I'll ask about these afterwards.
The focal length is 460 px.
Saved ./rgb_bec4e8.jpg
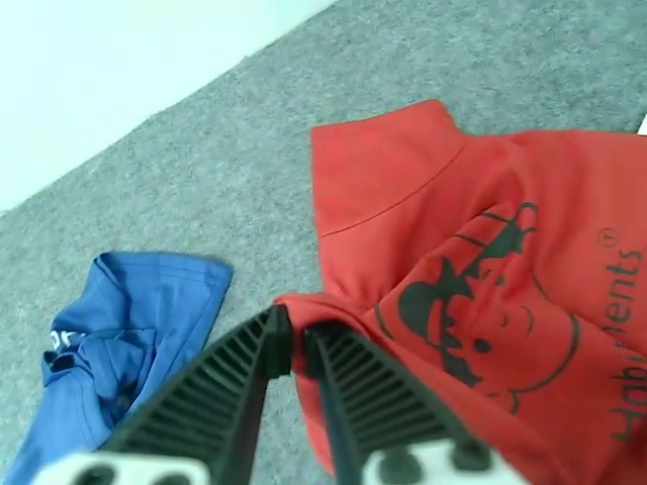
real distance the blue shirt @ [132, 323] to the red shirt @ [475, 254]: 27 centimeters
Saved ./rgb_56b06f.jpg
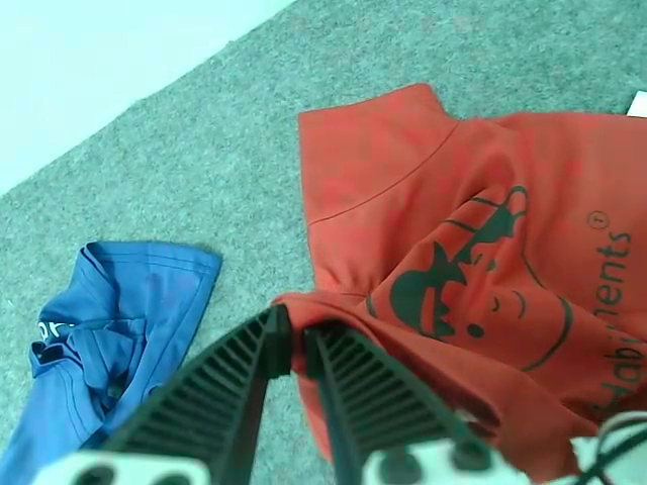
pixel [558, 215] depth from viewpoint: 28 centimeters
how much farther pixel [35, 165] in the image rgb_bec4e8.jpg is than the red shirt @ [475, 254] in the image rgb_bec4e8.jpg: 15 centimeters
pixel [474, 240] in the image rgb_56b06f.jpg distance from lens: 29 centimeters
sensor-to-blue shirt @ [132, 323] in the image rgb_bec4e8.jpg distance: 37 centimeters
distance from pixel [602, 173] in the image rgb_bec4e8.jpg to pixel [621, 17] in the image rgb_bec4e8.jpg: 13 centimeters
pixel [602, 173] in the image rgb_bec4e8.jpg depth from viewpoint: 29 centimeters
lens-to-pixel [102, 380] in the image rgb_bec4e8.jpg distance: 32 centimeters
